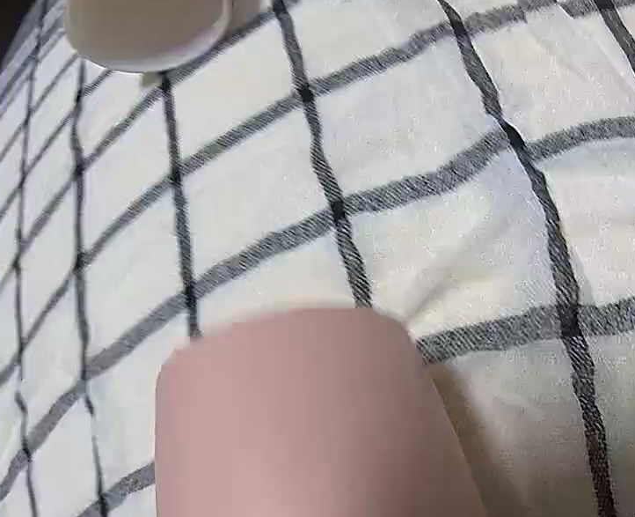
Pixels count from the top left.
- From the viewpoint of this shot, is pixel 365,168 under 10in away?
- Yes
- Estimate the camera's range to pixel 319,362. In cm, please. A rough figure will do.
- 8cm
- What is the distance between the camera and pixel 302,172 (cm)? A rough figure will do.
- 17cm
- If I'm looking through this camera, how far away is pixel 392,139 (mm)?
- 160mm
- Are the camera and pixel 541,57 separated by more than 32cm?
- No
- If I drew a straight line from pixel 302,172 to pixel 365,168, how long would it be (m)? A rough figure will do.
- 0.02m
